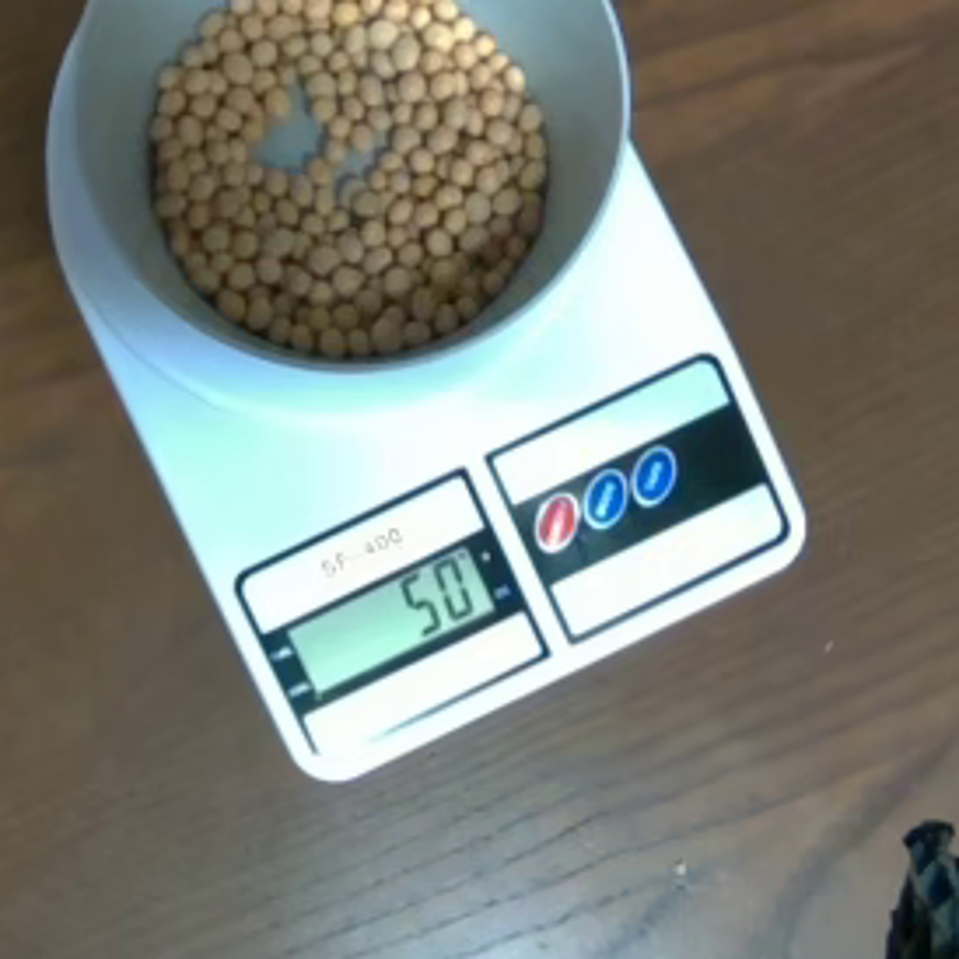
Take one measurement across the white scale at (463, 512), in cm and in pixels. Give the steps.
Real span ≈ 14.9 cm
Edges: (167, 489), (682, 252)
Span in the image = √((682 - 167)² + (489 - 252)²) = 567 px
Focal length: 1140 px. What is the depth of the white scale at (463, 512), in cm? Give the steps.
Depth = focal length · real span / span in the image = 1140 · 14.9 / 567 = 30.0 cm
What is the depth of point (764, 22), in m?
0.330
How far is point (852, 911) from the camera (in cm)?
31.3
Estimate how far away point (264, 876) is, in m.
0.310
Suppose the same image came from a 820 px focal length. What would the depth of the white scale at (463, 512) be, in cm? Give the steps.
Depth = focal length · real span / span in the image = 820 · 14.9 / 567 = 21.5 cm
